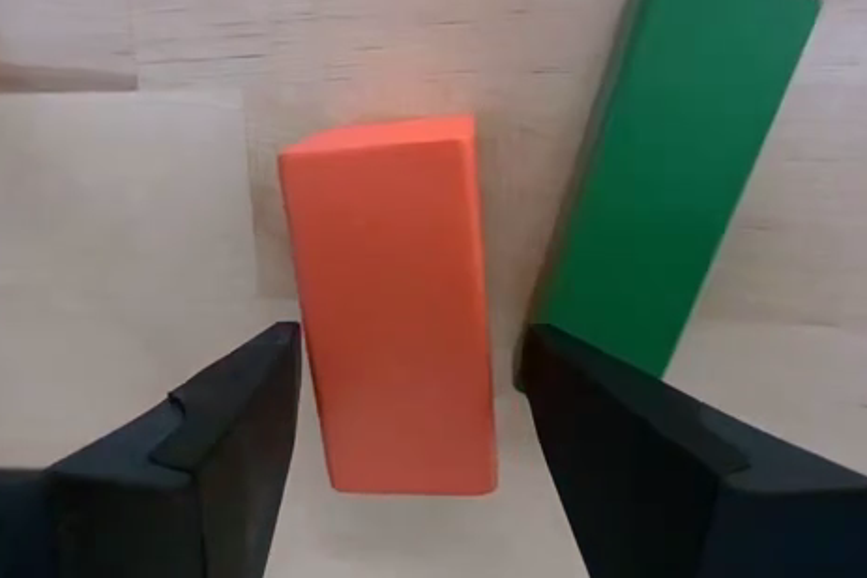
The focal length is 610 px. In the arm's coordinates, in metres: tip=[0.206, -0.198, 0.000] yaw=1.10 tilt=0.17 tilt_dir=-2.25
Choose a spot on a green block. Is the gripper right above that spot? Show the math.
Green block: at (686, 167)
Spot straight below the gripper: (425, 352)
Error right in the picture ≈ 0.041 m
Error up in the picture ≈ 0.034 m
Picture right, in the arm's axes = (cos(yaw), sin(yaw)) = (cos(1.10), sin(1.10)) = (0.454, 0.891)
Picture up, in the arm's axes = (-sin(yaw), cos(yaw)) = (-0.891, 0.454)
Move = error right · picture right + error up · picture up = 0.041 · (0.454, 0.891) + 0.034 · (-0.891, 0.454) = (-0.012, 0.052) m
Goal = tip + move = (0.206, -0.198) + (-0.012, 0.052) = (0.194, -0.146) m
Distance to move = √((-0.012)² + 0.052²) = 0.053 m
Lined up (within 0.02 m)? 0.053 ≥ 0.02, so no
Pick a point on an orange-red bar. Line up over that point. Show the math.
Orange-red bar: at (394, 296)
Spot straight below the gripper: (425, 352)
Error right in the picture ≈ -0.004 m
Error up in the picture ≈ 0.018 m
Picture right, in the arm's axes = (cos(yaw), sin(yaw)) = (cos(1.10), sin(1.10)) = (0.454, 0.891)
Picture up, in the arm's axes = (-sin(yaw), cos(yaw)) = (-0.891, 0.454)
Move = error right · picture right + error up · picture up = -0.004 · (0.454, 0.891) + 0.018 · (-0.891, 0.454) = (-0.018, 0.005) m
Goal = tip + move = (0.206, -0.198) + (-0.018, 0.005) = (0.188, -0.193) m
Distance to move = √((-0.018)² + 0.005²) = 0.019 m
Lined up to begin with (within 0.02 m)? 0.019 < 0.02, so yes
